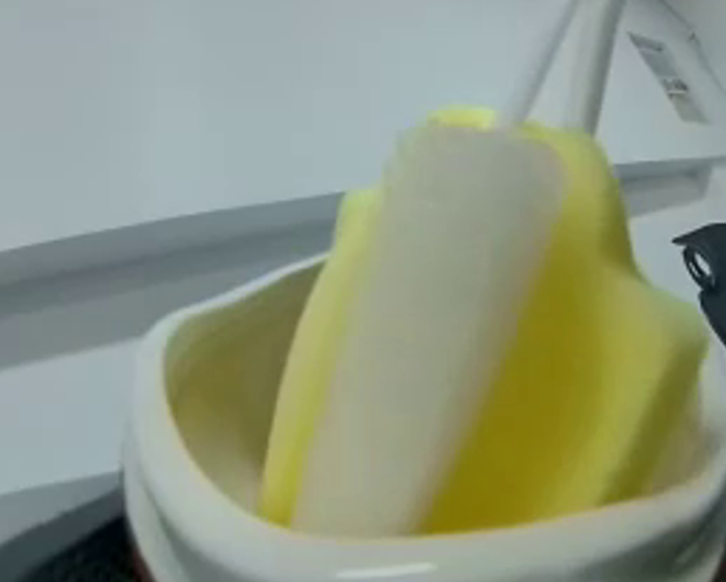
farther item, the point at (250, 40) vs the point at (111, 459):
The point at (250, 40).
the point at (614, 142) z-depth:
147.0cm.
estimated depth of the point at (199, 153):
92.4cm.
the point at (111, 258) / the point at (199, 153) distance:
31.4cm.
